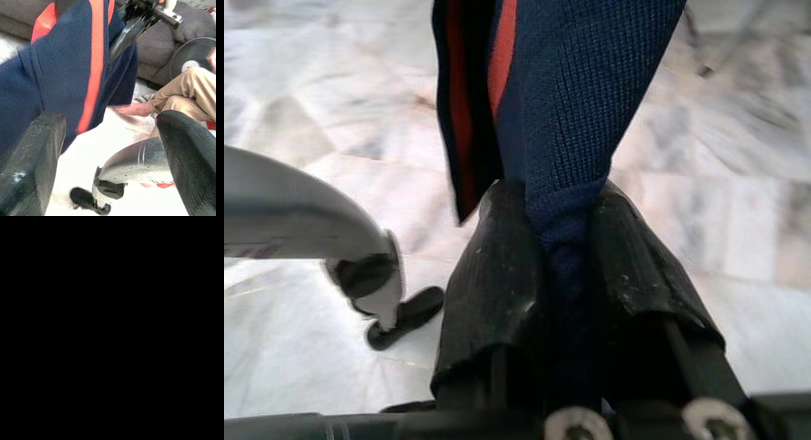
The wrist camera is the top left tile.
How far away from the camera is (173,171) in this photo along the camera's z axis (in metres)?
0.085

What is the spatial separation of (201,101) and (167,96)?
6.25 inches

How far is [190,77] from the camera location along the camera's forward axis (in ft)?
2.764

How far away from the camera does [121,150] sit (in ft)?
1.412

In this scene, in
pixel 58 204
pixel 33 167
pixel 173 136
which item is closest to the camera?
pixel 33 167

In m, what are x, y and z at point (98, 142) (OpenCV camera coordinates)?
(-0.047, 0.179, 0.948)

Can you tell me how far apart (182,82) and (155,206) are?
2.114ft

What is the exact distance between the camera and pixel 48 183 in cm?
6.9

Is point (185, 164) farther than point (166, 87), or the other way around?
point (166, 87)

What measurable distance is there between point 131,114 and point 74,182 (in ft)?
1.685

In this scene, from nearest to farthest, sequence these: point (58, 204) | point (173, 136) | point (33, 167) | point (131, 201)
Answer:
point (33, 167) → point (173, 136) → point (58, 204) → point (131, 201)

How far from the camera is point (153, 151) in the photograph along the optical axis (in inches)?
13.62

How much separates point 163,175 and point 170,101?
0.595m

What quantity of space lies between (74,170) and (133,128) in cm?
44.6

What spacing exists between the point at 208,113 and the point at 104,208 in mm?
590

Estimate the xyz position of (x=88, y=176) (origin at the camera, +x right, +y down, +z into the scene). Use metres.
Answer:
(-0.090, 0.317, 0.841)

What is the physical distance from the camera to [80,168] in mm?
846

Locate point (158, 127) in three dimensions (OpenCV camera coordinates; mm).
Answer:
(29, 11, 106)

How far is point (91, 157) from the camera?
0.890 meters

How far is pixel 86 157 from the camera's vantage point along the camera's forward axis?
2.897 feet

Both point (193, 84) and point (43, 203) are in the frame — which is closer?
point (43, 203)

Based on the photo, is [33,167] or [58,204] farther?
[58,204]

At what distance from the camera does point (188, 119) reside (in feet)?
0.272
